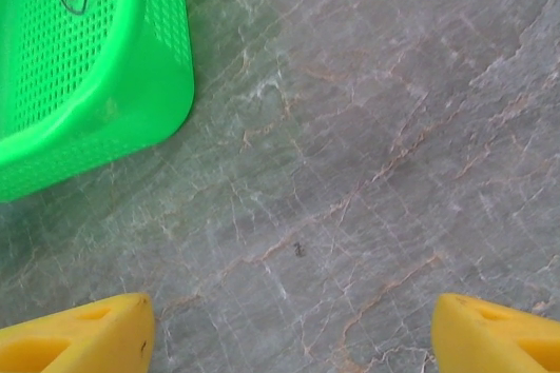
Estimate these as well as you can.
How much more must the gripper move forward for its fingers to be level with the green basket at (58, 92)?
24.7 cm

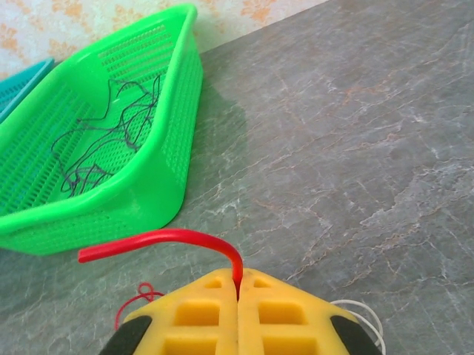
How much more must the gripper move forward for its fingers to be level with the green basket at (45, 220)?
10.2 cm

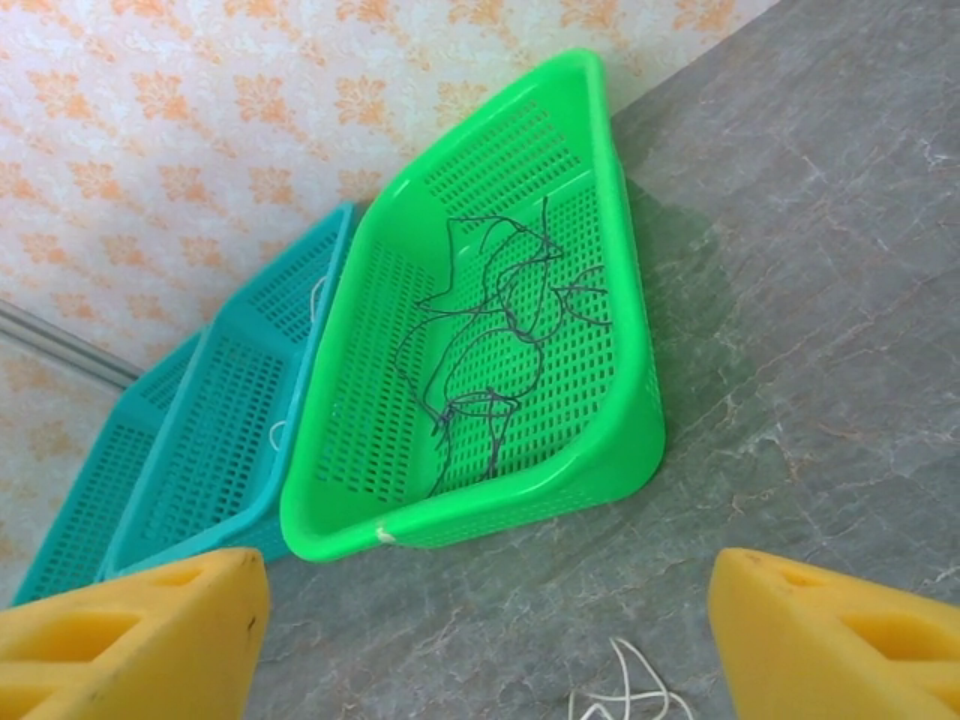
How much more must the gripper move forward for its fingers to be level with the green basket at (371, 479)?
27.2 cm

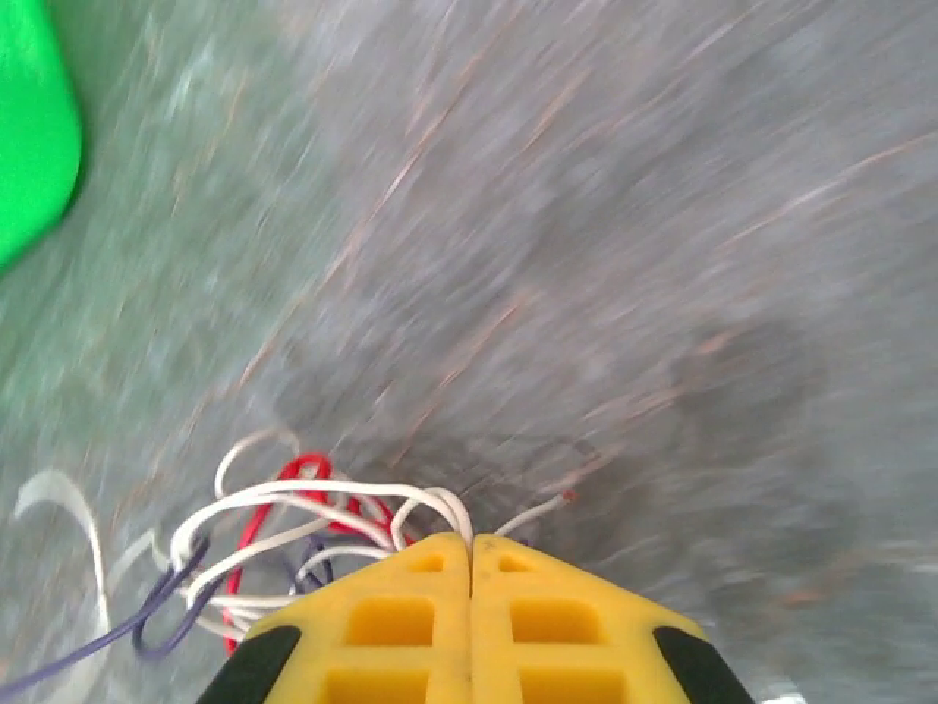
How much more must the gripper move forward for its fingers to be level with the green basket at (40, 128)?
13.0 cm

